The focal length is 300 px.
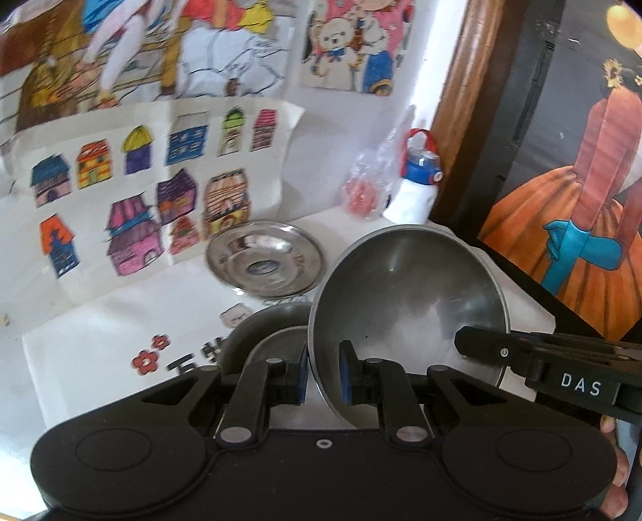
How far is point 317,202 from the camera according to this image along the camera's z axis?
56.6 centimetres

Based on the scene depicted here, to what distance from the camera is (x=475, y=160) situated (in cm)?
70.6

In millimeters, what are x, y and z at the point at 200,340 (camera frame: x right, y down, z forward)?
(-142, 74, 321)

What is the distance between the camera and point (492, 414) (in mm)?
62

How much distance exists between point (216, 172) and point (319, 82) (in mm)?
208

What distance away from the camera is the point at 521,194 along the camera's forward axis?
2.226 feet

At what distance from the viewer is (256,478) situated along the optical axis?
4.6 cm

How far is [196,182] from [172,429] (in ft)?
1.193

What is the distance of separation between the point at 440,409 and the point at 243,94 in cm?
38.6

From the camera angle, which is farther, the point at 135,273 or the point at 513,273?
the point at 513,273

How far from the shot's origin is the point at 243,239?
1.430 ft

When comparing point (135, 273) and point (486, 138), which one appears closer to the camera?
point (135, 273)

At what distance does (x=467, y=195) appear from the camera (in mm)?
803

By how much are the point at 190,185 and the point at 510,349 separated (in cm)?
38.3

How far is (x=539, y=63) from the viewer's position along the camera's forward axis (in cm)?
47.2

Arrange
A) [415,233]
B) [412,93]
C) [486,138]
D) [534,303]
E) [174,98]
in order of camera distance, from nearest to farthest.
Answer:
[415,233], [174,98], [534,303], [412,93], [486,138]

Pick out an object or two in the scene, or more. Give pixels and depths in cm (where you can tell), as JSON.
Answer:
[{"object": "red handle", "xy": [432, 141], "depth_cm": 55.7}, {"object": "framed painting", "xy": [582, 200]}, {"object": "large steel bowl", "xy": [405, 305], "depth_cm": 18.3}, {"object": "clear plastic bag", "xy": [363, 188]}]

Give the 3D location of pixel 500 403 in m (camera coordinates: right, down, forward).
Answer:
(0.048, 0.035, 0.066)
